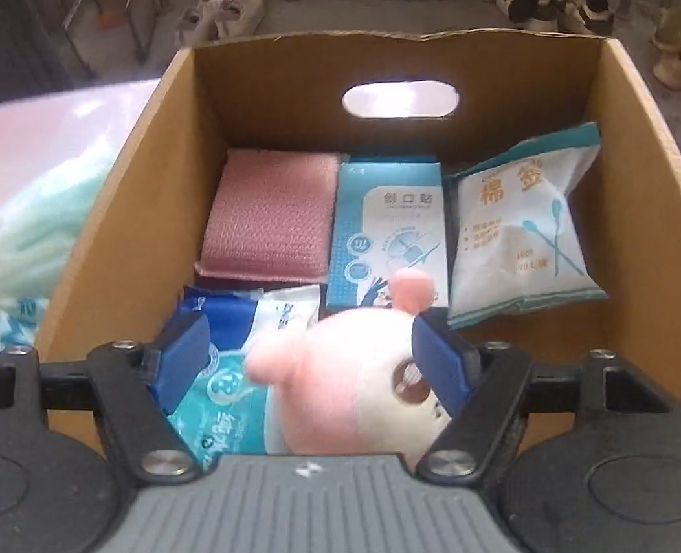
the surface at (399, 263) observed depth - 28.8 cm.
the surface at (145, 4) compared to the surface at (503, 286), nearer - The surface at (503, 286).
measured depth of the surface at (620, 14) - 109.6 cm.
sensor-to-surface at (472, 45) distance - 26.5 cm.
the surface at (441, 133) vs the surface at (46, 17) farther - The surface at (46, 17).
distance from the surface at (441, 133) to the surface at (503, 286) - 12.6 cm.
